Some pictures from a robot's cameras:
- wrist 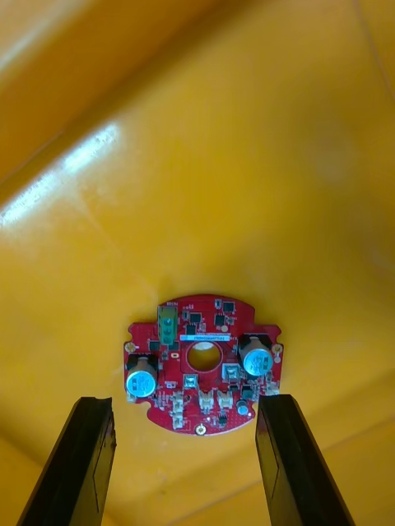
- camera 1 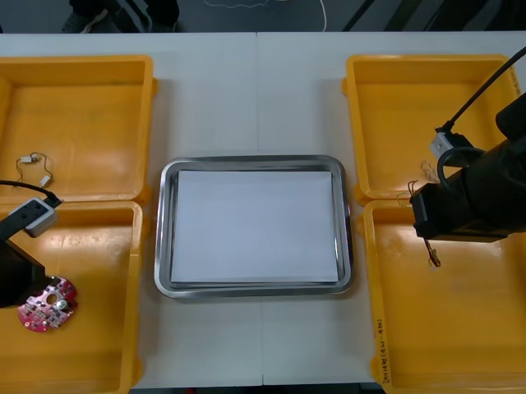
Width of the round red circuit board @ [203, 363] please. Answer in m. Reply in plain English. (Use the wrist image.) To fit around the round red circuit board @ [203, 363], the fingers should spread 0.091 metres.
